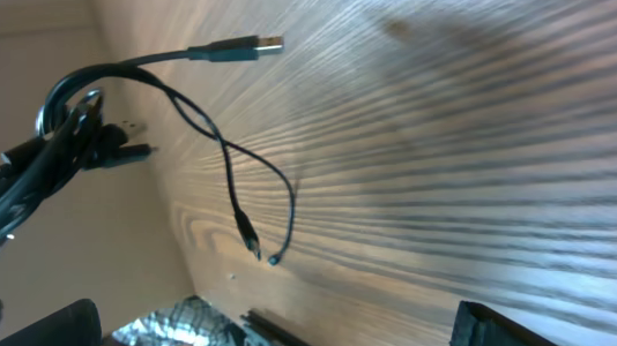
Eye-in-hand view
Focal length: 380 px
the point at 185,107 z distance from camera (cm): 48.0
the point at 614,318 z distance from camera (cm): 14.7
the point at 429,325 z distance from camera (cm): 23.3
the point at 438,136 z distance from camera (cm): 18.3
